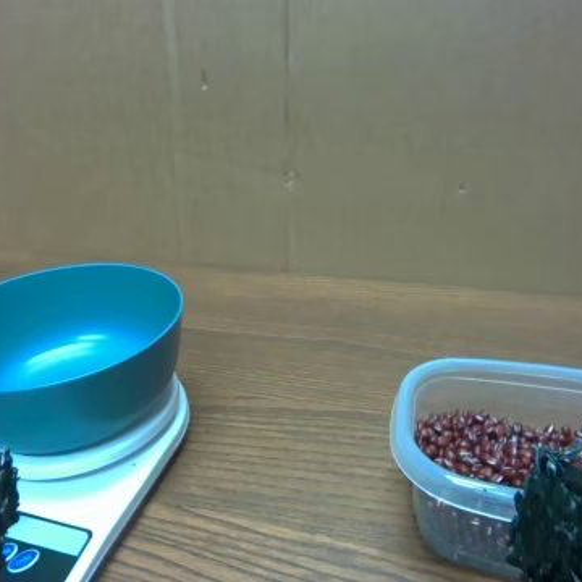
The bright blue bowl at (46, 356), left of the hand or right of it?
Left
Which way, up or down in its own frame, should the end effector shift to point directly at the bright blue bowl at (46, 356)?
Down
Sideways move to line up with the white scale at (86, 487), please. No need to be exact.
Left by 0.11m
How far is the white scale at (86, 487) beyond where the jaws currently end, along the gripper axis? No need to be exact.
Approx. 0.16m
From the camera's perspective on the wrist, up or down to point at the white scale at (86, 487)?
Down
